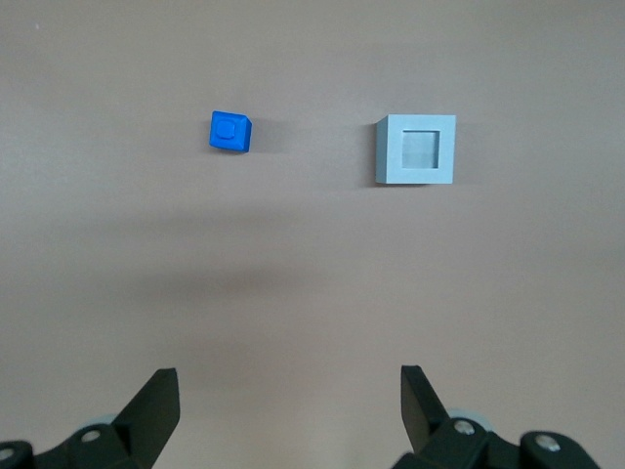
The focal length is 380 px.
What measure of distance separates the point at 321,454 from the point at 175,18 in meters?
0.738

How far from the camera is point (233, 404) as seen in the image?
24.97 inches

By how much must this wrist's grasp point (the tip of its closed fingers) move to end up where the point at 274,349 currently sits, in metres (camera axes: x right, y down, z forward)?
(-0.060, 0.135, 0.465)

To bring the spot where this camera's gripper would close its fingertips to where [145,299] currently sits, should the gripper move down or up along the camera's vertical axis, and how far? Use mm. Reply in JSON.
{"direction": "down", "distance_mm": 50}

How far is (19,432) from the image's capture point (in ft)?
2.072

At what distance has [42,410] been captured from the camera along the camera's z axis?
62.7cm

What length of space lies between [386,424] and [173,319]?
0.404 m

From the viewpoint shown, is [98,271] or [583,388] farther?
[583,388]

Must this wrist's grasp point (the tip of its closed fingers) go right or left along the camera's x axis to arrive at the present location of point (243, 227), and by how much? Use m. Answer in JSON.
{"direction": "left", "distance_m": 0.104}

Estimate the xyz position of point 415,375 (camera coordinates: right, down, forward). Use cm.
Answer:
(3.3, 4.7, 12.5)

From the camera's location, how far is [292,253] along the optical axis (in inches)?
23.41

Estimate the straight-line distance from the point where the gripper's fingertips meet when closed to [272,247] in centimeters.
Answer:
44.2

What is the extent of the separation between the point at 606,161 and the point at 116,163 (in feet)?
2.487

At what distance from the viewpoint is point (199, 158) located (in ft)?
1.856

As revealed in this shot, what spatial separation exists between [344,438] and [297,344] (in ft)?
0.639

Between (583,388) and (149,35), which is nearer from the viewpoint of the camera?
(149,35)

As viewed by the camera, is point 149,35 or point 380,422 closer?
point 149,35

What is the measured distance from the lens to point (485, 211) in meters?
0.593

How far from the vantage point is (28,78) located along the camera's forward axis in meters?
0.538

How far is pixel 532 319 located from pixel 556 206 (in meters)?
0.192

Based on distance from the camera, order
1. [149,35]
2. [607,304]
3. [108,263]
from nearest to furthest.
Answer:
[149,35] < [108,263] < [607,304]

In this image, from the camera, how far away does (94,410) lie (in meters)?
0.630

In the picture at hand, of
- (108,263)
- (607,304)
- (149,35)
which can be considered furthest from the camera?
(607,304)

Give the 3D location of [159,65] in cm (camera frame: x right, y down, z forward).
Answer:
(-22.8, -24.5, 54.2)

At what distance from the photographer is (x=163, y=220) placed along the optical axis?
1.901 ft

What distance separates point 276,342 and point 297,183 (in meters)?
0.262

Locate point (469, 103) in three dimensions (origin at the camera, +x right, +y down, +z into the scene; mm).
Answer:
(230, -199, 565)
